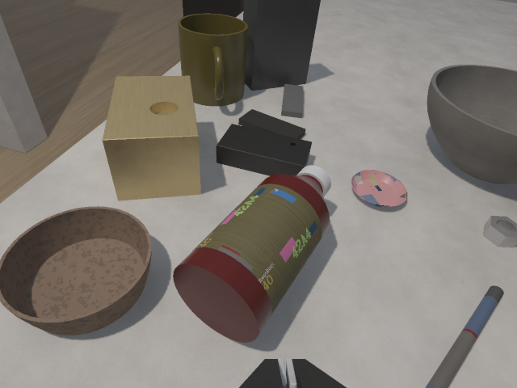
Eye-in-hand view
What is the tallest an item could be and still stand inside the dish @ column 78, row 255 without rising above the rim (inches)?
1.1
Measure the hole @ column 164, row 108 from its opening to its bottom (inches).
0.4
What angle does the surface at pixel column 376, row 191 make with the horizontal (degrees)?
0
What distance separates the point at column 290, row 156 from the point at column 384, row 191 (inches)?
4.0
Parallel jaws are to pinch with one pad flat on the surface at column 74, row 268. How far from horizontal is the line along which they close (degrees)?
90
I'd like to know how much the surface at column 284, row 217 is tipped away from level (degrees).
19
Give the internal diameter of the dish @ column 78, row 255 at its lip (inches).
3.5
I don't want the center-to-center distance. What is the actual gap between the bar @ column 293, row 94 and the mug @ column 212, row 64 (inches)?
2.2
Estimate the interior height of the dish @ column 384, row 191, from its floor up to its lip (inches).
0.3
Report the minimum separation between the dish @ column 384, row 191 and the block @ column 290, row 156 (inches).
1.9
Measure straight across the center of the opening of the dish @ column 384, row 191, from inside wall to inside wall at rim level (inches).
2.1
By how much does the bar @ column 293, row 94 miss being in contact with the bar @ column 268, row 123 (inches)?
0.9
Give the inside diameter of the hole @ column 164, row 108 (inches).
1.0
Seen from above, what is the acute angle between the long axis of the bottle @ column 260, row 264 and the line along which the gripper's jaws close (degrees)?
58
